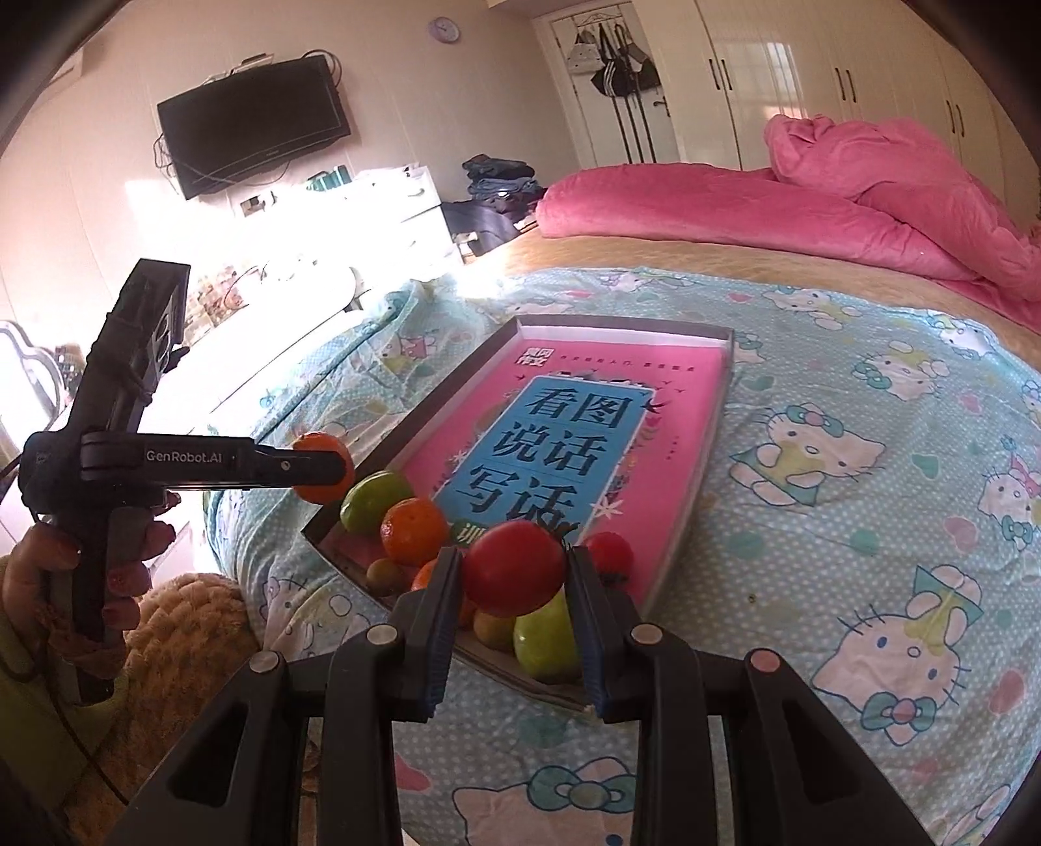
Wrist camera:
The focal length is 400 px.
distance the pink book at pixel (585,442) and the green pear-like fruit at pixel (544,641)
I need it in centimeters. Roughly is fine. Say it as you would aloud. Sixteen centimetres.
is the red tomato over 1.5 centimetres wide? Yes.
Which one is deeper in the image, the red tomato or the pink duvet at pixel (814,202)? The pink duvet.
